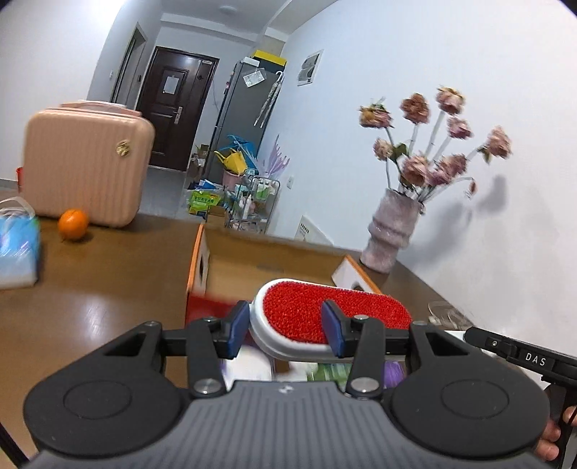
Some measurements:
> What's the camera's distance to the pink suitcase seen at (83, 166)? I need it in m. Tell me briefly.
0.41 metres, roughly.
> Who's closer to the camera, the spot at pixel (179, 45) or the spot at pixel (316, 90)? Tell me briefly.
The spot at pixel (316, 90) sits closer.
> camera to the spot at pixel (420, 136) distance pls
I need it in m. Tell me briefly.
Close to 0.94 metres.
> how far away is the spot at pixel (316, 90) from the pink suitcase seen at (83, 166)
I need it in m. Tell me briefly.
approx 1.95 metres
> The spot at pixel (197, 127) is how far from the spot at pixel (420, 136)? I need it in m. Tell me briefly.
It comes to 4.30 metres.
